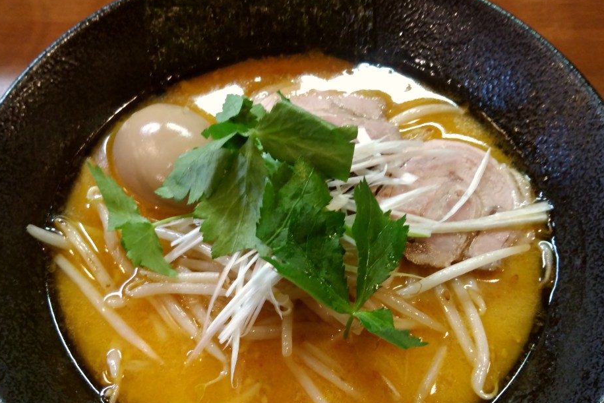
> how long is the thing, the green herb garnish at (x=277, y=206)
Report lengths in metres. Format: JSON
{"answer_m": 0.090}
> I need the width of the sliced chashu pork at (x=448, y=192). Report lengths in metres. Format: JSON
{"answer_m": 0.044}
> which one is more distant the green herb garnish at (x=277, y=206) or the sliced chashu pork at (x=448, y=192)
Format: JSON
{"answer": "sliced chashu pork"}
